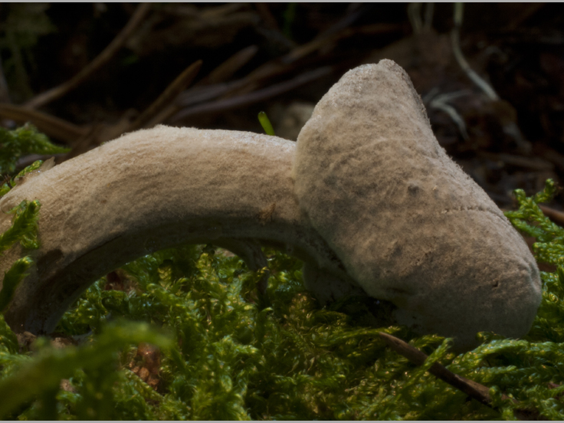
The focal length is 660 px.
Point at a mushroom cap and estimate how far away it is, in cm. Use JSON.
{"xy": [410, 211], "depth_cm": 9.1}
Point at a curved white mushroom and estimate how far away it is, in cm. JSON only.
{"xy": [311, 214], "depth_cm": 9.4}
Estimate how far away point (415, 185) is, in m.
0.09
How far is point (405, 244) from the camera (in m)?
0.09
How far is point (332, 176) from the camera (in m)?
0.09
